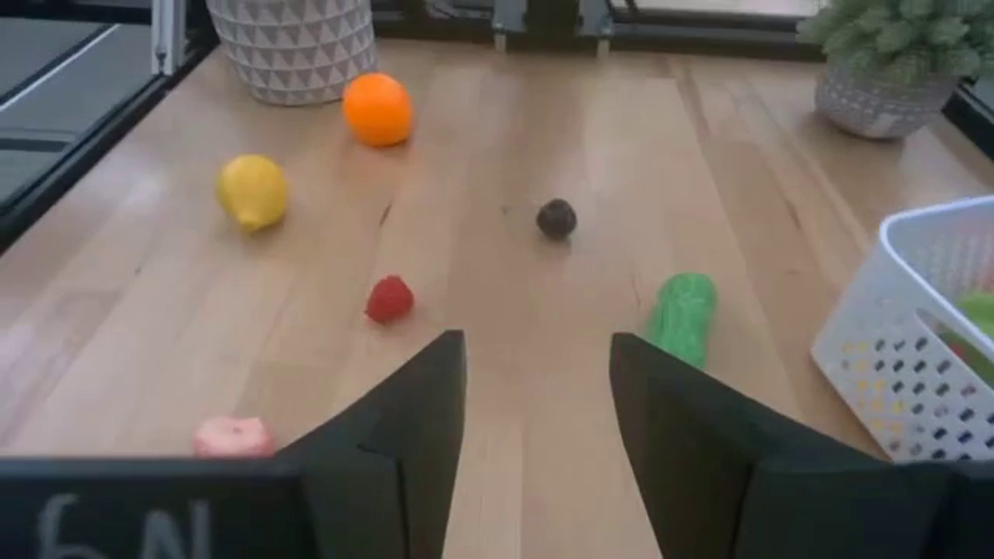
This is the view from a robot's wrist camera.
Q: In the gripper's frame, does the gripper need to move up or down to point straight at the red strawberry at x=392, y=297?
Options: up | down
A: down
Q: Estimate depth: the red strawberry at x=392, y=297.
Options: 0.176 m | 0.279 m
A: 0.279 m
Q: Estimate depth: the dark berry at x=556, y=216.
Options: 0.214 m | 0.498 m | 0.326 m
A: 0.326 m
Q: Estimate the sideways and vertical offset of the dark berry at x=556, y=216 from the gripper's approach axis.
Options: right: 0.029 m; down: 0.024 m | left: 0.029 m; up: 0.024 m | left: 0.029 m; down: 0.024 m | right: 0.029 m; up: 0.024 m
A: right: 0.029 m; down: 0.024 m
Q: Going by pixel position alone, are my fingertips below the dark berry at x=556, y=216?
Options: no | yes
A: yes
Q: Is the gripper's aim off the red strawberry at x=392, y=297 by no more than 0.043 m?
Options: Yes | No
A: No
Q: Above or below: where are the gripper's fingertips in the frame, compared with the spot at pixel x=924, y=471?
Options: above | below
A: above
